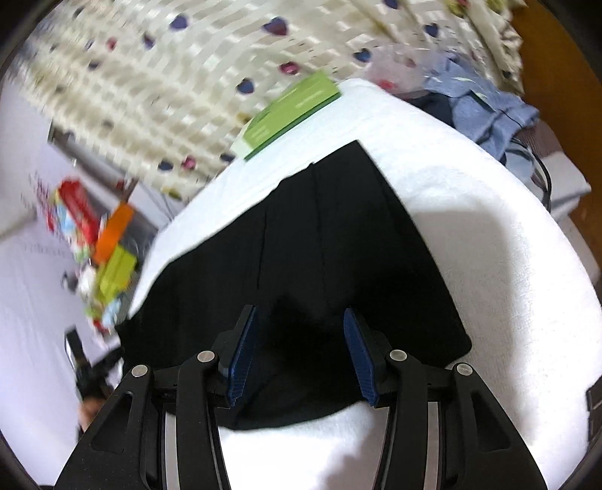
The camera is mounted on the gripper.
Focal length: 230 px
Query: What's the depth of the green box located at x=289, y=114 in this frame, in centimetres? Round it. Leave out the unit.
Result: 37
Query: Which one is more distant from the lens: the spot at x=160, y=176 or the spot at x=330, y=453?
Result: spot at x=160, y=176
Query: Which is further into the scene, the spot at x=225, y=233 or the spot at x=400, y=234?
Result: spot at x=225, y=233
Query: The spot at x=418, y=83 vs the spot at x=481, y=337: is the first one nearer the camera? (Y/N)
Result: N
